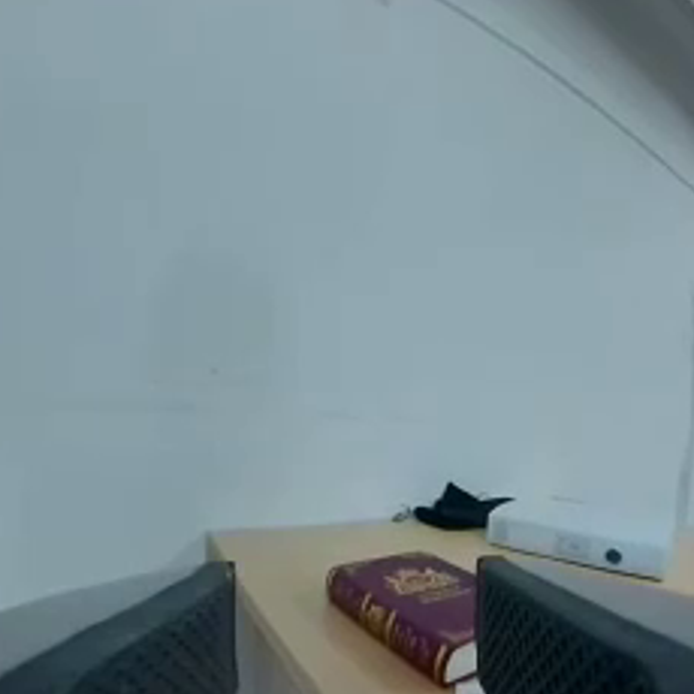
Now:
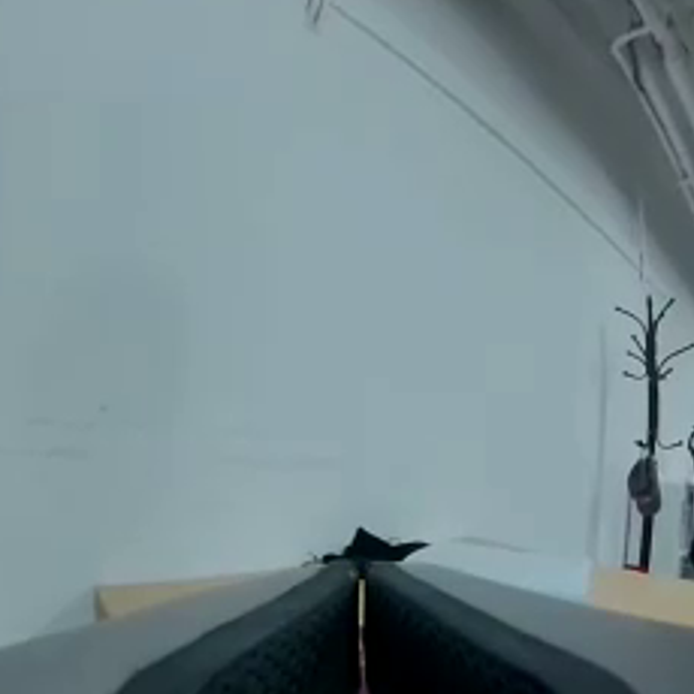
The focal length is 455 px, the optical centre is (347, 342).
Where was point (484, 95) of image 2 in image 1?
[560, 51]
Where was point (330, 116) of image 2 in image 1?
[408, 85]
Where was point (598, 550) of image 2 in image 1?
[688, 515]
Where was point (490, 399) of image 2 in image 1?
[578, 359]
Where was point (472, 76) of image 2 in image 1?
[546, 34]
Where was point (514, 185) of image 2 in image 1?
[596, 142]
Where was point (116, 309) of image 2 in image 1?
[221, 279]
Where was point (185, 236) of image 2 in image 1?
[280, 209]
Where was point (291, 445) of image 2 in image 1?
[385, 402]
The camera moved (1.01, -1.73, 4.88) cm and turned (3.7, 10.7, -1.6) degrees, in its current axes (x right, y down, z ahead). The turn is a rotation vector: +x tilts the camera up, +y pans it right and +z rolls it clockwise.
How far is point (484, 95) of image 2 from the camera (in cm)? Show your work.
Match in image 1: (560, 51)
Lens distortion: too large to triangulate
Depth ≈ 150.1 cm
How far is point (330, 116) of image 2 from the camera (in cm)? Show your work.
Match in image 1: (408, 85)
Lens distortion: too large to triangulate
Depth ≈ 102.0 cm
